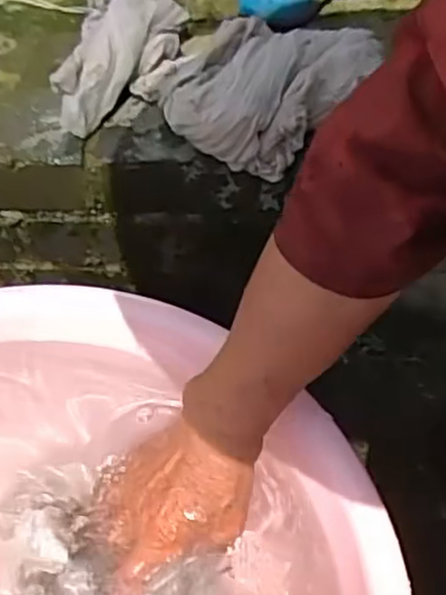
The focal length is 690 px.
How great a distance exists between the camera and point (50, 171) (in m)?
0.52

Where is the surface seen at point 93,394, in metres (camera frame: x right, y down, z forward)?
(-0.103, 0.077, 0.539)

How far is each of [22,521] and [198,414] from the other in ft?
0.46

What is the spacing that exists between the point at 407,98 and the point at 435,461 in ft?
1.25

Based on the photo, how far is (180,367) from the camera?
0.50 meters

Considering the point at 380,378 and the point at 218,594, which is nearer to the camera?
the point at 218,594

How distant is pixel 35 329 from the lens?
0.51 metres

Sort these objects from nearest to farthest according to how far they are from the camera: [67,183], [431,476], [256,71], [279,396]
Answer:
[279,396], [256,71], [67,183], [431,476]

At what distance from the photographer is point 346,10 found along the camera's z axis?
0.65 m

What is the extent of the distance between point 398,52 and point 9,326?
32.0cm

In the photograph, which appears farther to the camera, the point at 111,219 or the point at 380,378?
the point at 380,378

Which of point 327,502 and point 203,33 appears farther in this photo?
point 203,33

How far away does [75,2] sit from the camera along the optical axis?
638mm

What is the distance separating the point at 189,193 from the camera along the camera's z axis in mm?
542

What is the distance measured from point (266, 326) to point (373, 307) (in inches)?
2.19

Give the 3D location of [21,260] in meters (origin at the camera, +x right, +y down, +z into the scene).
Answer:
(-0.178, -0.032, 0.600)

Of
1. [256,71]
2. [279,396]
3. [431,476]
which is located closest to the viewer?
[279,396]

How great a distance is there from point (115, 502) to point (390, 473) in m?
0.27

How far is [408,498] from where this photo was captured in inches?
23.33

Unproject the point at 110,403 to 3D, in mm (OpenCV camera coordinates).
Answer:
(-91, 85, 543)

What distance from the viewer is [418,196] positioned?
0.32m

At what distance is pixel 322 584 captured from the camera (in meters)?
0.45

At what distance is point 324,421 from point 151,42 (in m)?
0.31
